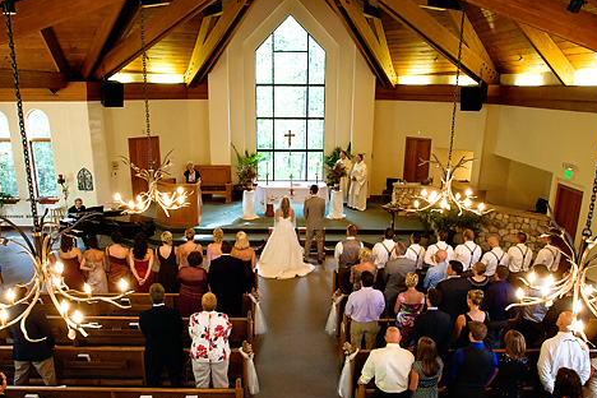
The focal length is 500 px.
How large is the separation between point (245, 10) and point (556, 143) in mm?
8038

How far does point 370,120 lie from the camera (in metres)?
14.6

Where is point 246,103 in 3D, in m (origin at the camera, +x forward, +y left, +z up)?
(14.75, 1.51, 2.74)

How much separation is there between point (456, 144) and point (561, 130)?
3793 millimetres

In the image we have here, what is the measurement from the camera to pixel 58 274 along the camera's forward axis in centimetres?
375

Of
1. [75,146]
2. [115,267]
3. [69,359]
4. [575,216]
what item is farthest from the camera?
[75,146]

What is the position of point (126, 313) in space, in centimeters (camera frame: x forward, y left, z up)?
(666, 231, -154)

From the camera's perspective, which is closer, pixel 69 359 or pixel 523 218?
pixel 69 359

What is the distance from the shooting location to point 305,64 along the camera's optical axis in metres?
14.9

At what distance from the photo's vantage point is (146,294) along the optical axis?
22.1 feet

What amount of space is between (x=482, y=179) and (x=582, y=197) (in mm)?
3649

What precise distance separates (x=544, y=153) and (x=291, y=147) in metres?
7.24

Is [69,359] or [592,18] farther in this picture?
[592,18]

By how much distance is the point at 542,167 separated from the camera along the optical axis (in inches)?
418

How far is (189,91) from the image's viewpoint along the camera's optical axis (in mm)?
14686

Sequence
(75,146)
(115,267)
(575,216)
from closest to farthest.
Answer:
(115,267)
(575,216)
(75,146)

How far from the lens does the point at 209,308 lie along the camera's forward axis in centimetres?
490

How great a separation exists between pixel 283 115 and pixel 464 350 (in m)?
11.6

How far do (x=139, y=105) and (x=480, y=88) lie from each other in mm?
8490

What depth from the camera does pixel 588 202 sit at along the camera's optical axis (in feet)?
29.5

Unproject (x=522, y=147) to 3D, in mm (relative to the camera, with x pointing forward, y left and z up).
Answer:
(11464, -5041, 1151)

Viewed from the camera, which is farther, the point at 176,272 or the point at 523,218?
the point at 523,218

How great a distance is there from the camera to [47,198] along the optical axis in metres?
11.6
